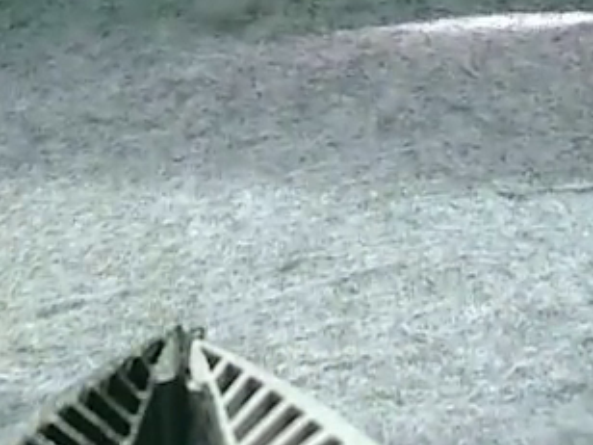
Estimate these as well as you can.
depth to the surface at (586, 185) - 0.248 metres
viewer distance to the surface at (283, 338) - 0.218 metres
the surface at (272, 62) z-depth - 0.288 metres
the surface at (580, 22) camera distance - 0.295 metres
